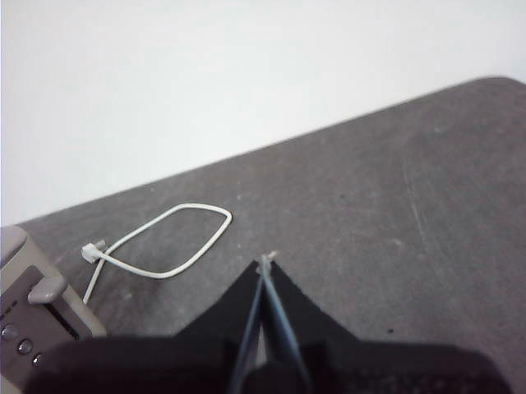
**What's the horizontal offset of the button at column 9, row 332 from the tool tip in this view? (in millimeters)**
left by 222 millimeters

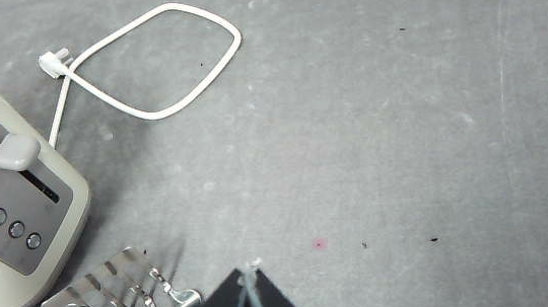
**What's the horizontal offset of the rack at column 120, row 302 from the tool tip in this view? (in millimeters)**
left by 111 millimeters

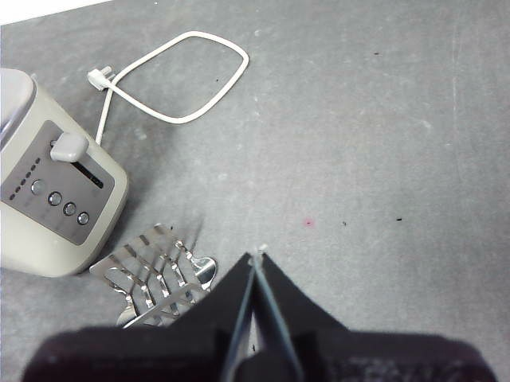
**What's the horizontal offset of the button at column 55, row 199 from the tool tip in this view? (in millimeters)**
left by 190 millimeters

